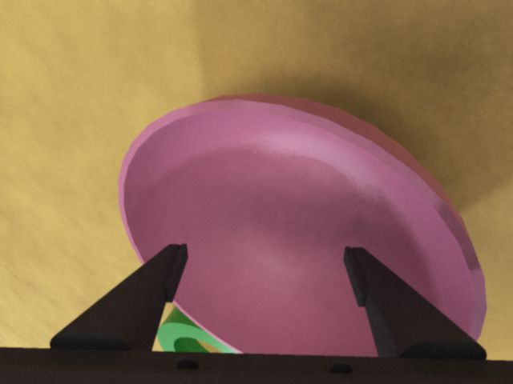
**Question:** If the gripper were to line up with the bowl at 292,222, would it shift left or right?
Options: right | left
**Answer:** right

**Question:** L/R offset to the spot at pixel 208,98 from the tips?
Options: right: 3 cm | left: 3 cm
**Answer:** left: 3 cm

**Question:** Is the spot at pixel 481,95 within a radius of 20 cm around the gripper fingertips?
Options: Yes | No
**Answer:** Yes

